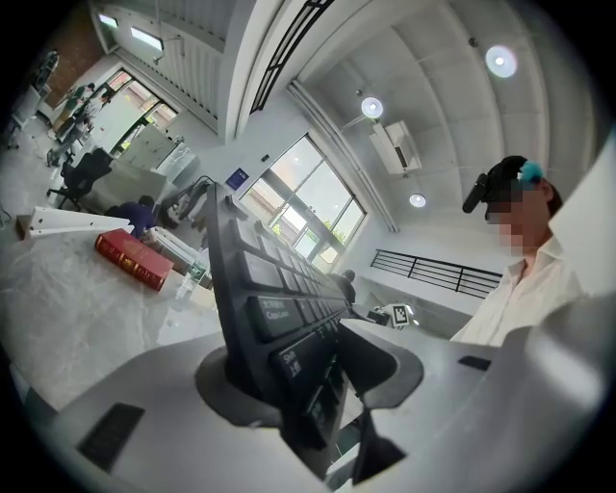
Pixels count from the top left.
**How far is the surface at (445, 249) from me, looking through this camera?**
Approx. 3.01 meters.

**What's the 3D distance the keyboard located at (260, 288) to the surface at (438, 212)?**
Approx. 5.19 meters.

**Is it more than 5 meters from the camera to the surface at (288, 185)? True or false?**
False.

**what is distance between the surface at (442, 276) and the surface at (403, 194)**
Approx. 2.59 meters.

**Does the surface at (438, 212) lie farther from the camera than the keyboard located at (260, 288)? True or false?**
True.

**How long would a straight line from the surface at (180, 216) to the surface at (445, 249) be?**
Approx. 5.95 meters.

